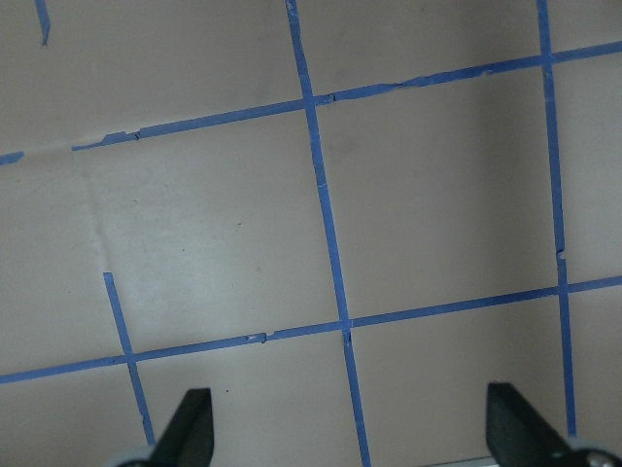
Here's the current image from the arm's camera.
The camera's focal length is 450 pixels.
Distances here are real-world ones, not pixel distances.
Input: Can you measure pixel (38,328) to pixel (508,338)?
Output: about 52.8 centimeters
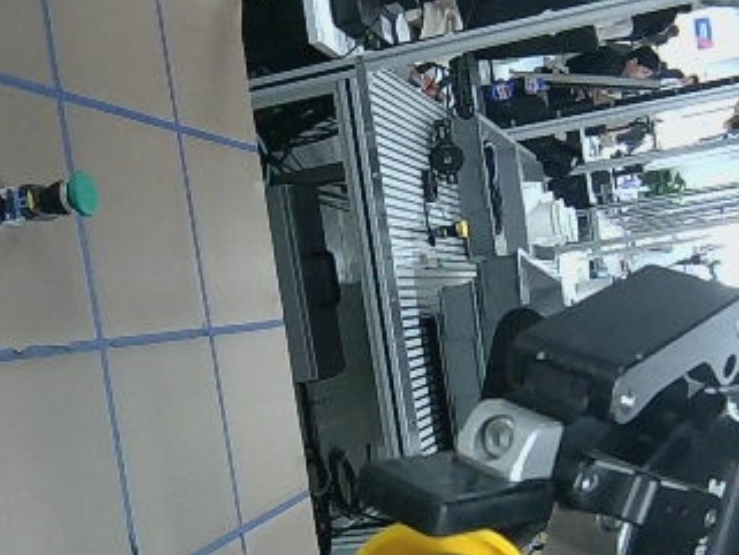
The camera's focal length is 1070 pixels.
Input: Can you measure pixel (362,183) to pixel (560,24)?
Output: about 45.1 centimeters
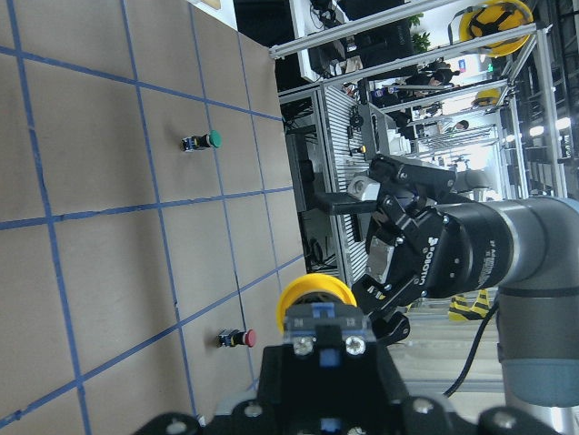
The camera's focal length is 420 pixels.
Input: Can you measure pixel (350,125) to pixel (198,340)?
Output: about 174.9 centimeters
